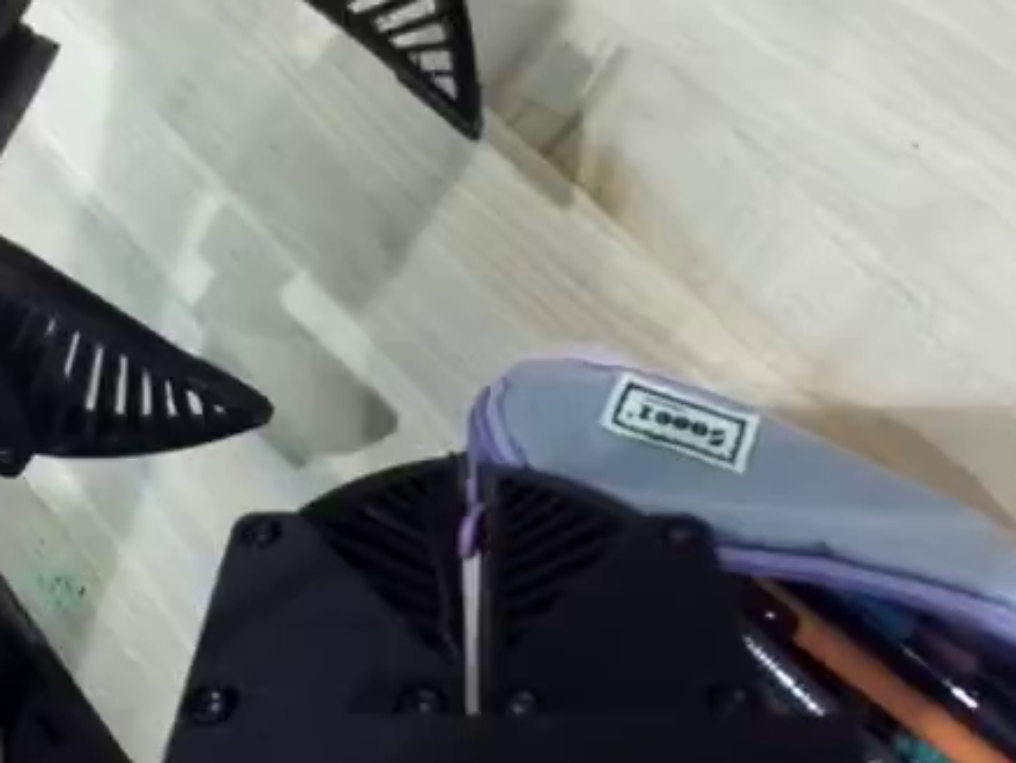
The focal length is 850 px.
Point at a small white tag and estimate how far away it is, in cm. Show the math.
Location: (682, 424)
Endpoints: (610, 399), (752, 446)
Span in the image = √((752 − 610)² + (446 − 399)²) = 150 px
True span ≈ 3.9 cm
Depth = focal length × true span ÷ span in the image = 850 × 3.9 ÷ 150 = 22.1 cm
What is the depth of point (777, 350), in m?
0.273
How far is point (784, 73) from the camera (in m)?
0.275
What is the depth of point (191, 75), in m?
0.354
